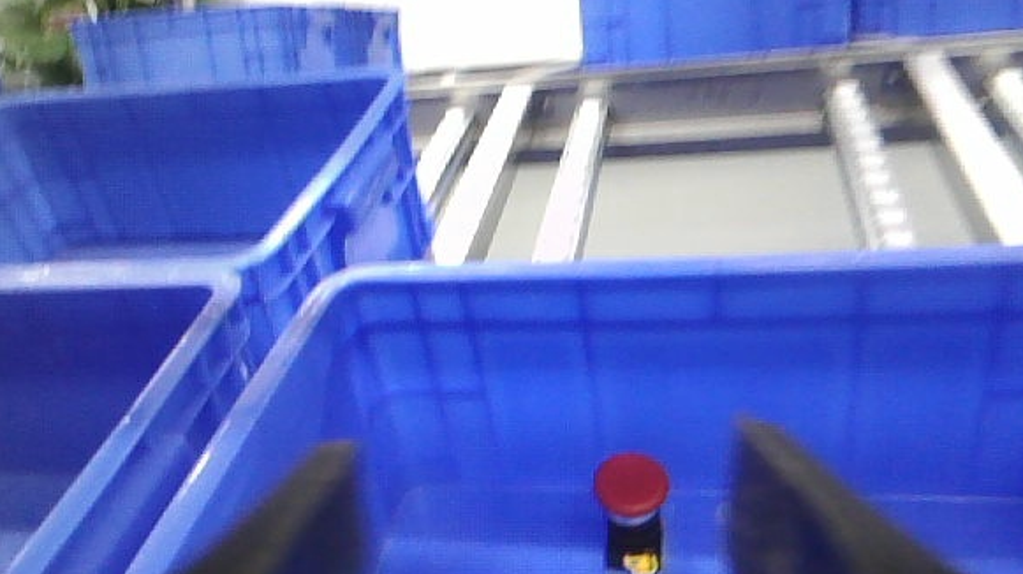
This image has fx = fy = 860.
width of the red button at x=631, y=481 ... 3.6 centimetres
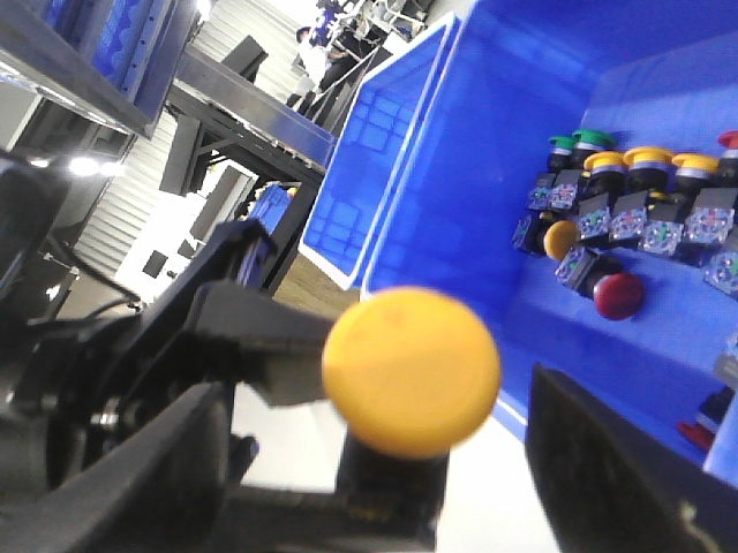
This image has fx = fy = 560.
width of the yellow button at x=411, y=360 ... 3.5 centimetres
